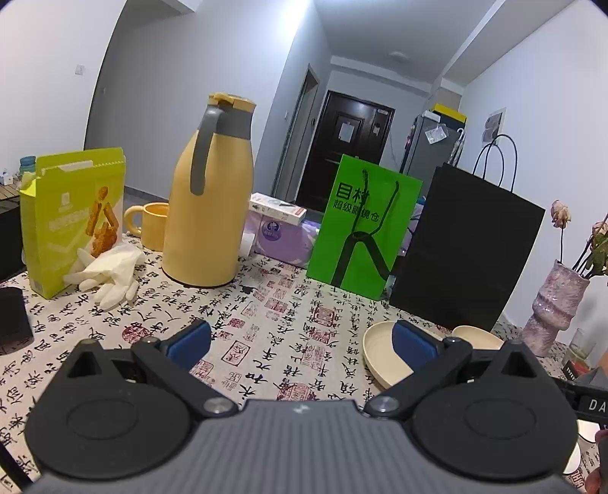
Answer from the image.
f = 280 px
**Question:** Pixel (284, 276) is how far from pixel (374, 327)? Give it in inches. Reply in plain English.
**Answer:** approx 9.2 inches

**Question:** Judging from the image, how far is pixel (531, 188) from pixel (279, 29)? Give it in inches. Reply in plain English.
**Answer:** Approximately 108.0 inches.

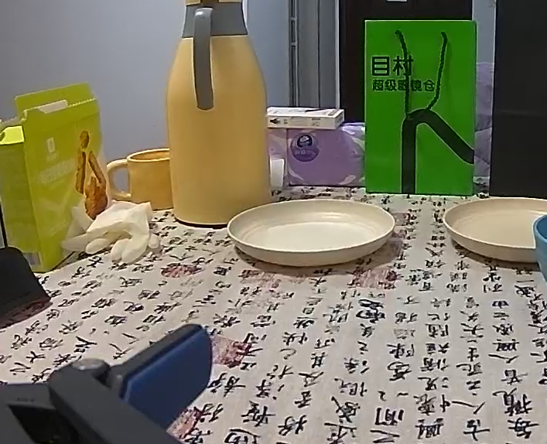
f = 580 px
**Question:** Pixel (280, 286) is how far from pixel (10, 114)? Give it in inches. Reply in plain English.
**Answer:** approx 148.4 inches

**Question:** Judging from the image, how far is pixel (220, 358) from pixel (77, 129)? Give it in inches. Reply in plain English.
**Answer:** Approximately 16.6 inches.

